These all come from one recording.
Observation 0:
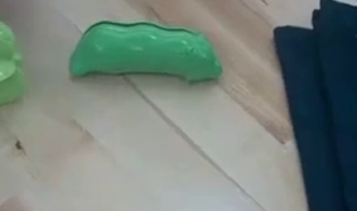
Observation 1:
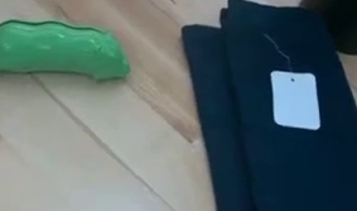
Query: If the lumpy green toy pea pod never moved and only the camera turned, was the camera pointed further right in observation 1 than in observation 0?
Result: yes
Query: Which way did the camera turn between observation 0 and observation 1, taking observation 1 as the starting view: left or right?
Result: left
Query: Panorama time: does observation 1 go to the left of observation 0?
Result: no
